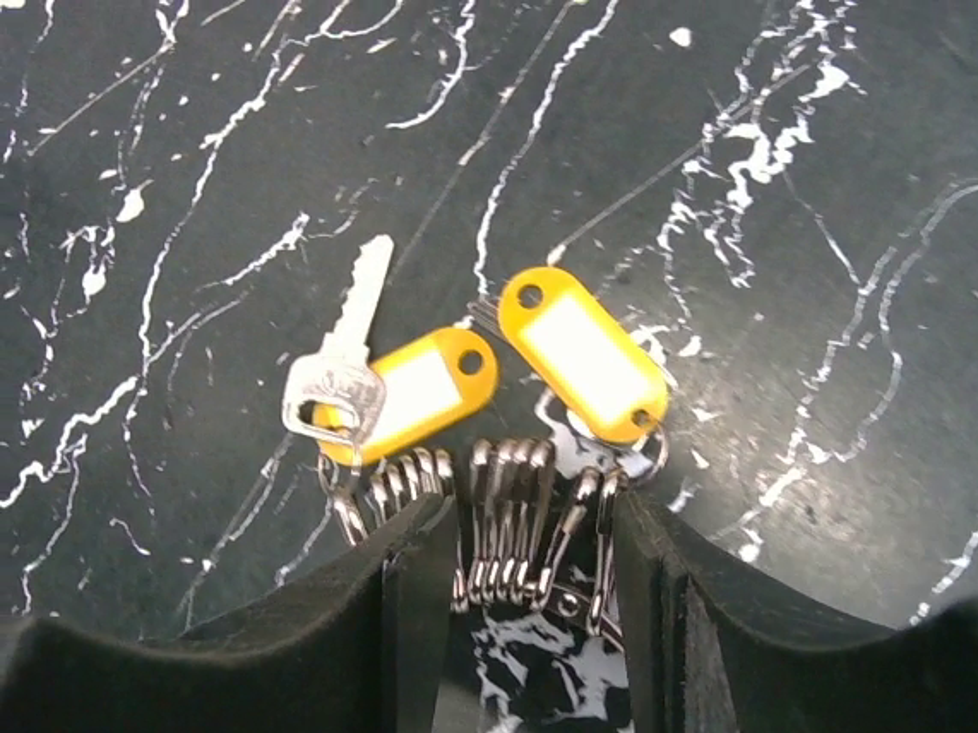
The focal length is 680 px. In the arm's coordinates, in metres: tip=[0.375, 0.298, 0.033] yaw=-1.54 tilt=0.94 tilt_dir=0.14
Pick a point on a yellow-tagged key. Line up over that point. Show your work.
Yellow-tagged key: at (554, 321)
Going straight down, the gripper lands at: (519, 491)
Error right in the image ≈ 0.008 m
Error up in the image ≈ 0.040 m
Image right, in the arm's axes = (cos(yaw), sin(yaw)) = (cos(-1.54), sin(-1.54)) = (0.031, -1.000)
Image up, in the arm's axes = (-sin(yaw), cos(yaw)) = (1.000, 0.031)
Move = error right · image right + error up · image up = 0.008 · (0.031, -1.000) + 0.040 · (1.000, 0.031) = (0.040, -0.007) m
New position = tip + move = (0.375, 0.298) + (0.040, -0.007) = (0.415, 0.291) m
Distance to move = √(0.040² + (-0.007)²) = 0.041 m
Already lined up (within 0.02 m)? 0.041 ≥ 0.02, so no
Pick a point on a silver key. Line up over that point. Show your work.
Silver key: at (333, 377)
Going straight down, the gripper lands at: (519, 491)
Error right in the image ≈ -0.046 m
Error up in the image ≈ 0.027 m
Image right, in the arm's axes = (cos(yaw), sin(yaw)) = (cos(-1.54), sin(-1.54)) = (0.031, -1.000)
Image up, in the arm's axes = (-sin(yaw), cos(yaw)) = (1.000, 0.031)
Move = error right · image right + error up · image up = -0.046 · (0.031, -1.000) + 0.027 · (1.000, 0.031) = (0.026, 0.047) m
New position = tip + move = (0.375, 0.298) + (0.026, 0.047) = (0.401, 0.345) m
Distance to move = √(0.026² + 0.047²) = 0.054 m
Already lined up (within 0.02 m)? 0.054 ≥ 0.02, so no
